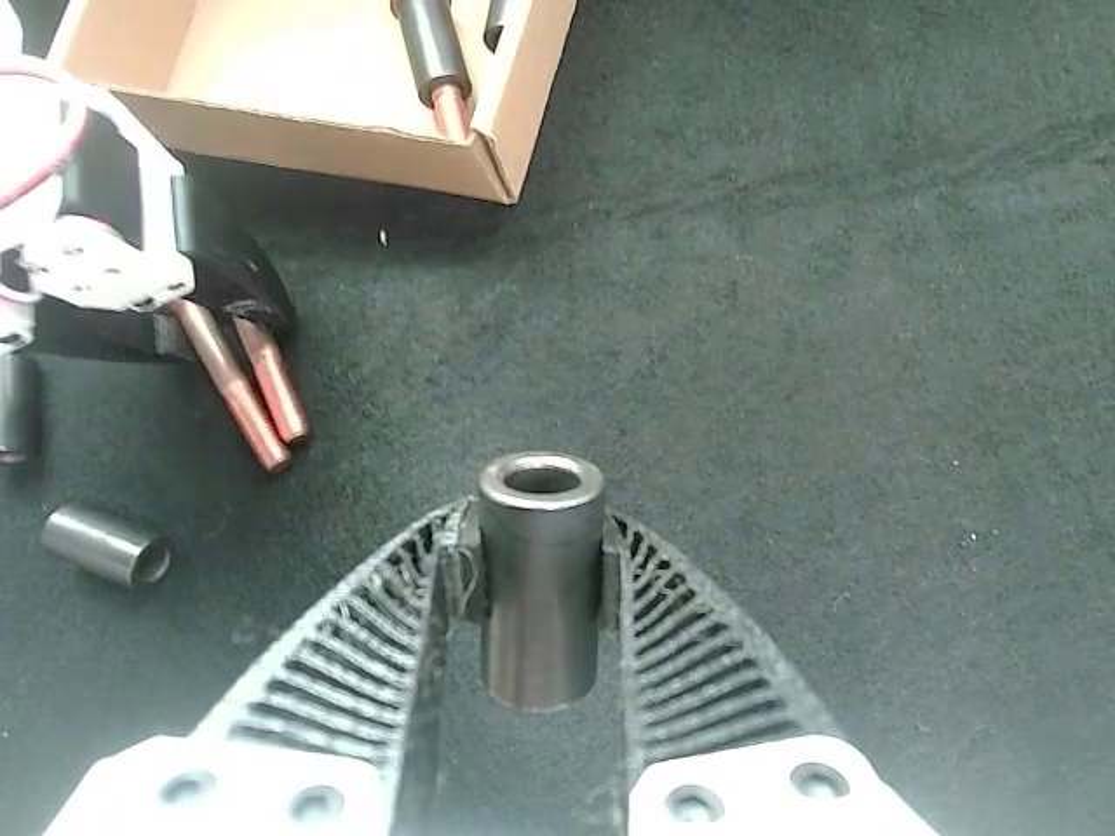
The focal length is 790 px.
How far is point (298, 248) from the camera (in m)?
0.28
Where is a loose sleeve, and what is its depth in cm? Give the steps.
Pixel: (105, 544)
Edges: (45, 521), (167, 570)
Size in the image = √((167 - 45)² + (570 - 521)²) = 131 px
Physical size ≈ 4.0 cm
Depth = focal length × physical size / size in the image = 790 × 4.0 / 131 = 24.1 cm
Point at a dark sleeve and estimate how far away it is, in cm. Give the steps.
Pixel: (540, 582)
Edges: (486, 583), (601, 579)
Size in the image = √((601 - 486)² + (583 - 579)²) = 115 px
Physical size ≈ 1.8 cm
Depth = focal length × physical size / size in the image = 790 × 1.8 / 115 = 12.4 cm
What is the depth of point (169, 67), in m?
0.30
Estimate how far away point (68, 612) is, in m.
0.26
